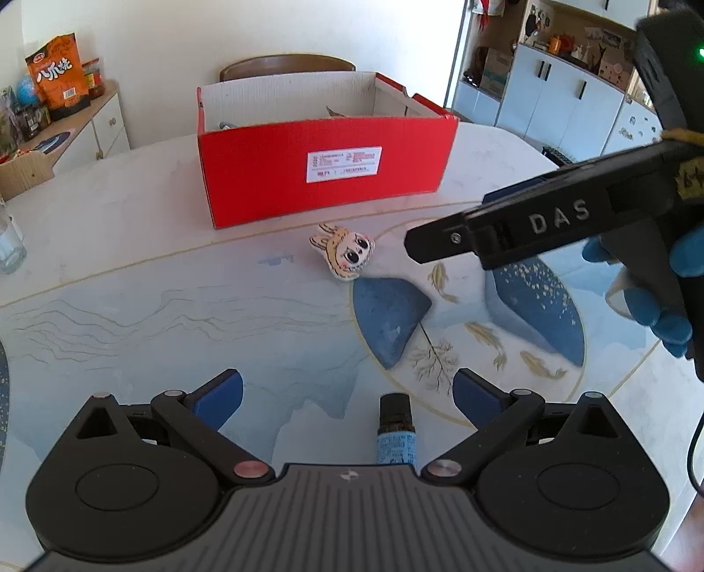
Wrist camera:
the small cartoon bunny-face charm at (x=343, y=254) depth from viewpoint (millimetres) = 276
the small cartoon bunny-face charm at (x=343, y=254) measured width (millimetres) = 53
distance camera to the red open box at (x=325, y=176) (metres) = 0.32
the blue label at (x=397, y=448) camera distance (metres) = 0.18
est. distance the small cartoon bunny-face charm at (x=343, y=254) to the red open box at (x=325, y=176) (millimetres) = 99
